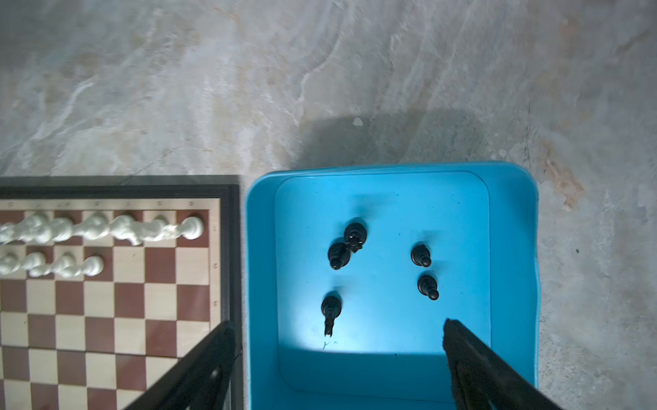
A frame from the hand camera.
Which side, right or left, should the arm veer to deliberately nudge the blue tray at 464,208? right
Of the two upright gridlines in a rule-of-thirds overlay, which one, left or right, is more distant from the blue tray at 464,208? left
